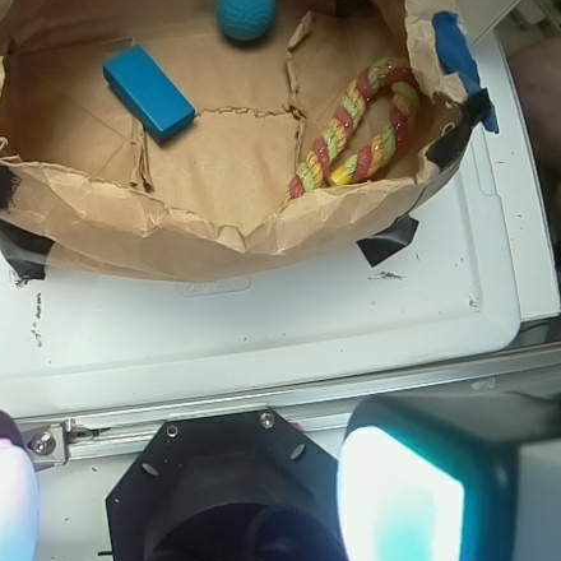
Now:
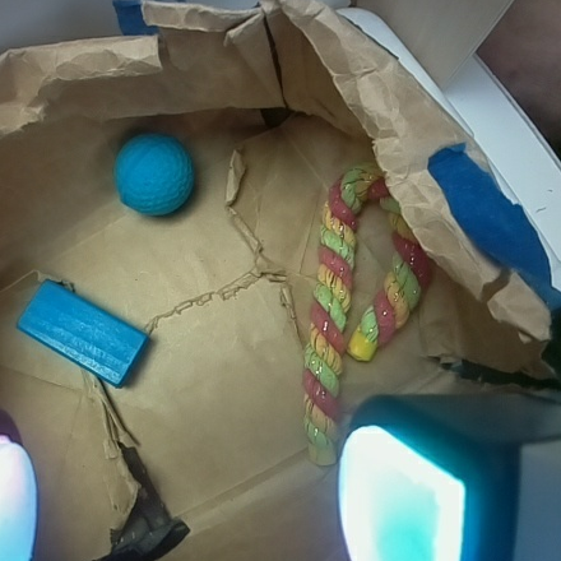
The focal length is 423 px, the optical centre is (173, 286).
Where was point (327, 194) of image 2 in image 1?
[357, 75]
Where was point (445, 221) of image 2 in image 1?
[430, 49]
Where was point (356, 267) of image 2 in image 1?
[356, 132]
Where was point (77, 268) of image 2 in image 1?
[158, 55]
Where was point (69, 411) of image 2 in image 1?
[111, 149]
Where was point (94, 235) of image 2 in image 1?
[180, 36]
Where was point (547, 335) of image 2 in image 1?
[459, 100]
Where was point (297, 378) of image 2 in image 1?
[285, 188]
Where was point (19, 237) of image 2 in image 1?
[124, 13]
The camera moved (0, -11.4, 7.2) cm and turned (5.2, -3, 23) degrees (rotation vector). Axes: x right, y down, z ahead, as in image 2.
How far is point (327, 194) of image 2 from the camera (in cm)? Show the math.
In image 1: (357, 75)
Lens distortion: too large to triangulate
Depth ~ 22.2 cm
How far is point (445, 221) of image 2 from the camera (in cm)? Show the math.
In image 1: (430, 49)
Lens distortion: too large to triangulate
Depth ~ 11.6 cm
